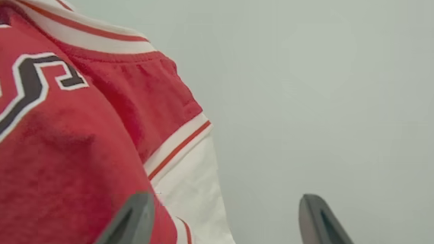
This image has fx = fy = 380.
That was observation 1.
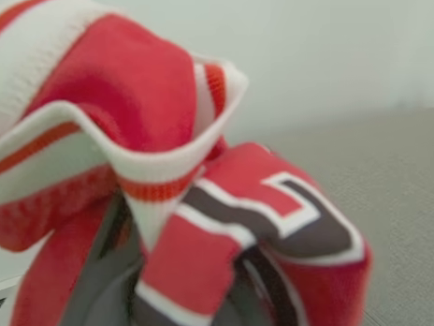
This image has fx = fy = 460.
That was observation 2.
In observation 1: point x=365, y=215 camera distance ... 55 cm
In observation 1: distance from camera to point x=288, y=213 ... 60 cm
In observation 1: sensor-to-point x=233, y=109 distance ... 60 cm
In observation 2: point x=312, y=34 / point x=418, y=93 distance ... 61 cm
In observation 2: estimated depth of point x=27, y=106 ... 9 cm
